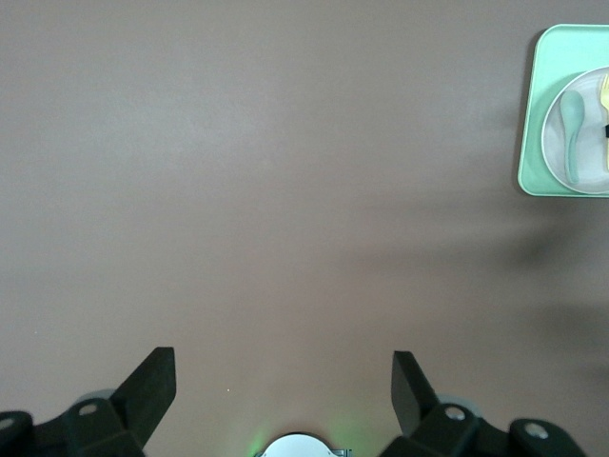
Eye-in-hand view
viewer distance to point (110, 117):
23.8 inches
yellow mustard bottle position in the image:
not in the image
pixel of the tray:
(531, 114)
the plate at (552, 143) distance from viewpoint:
23.9 inches
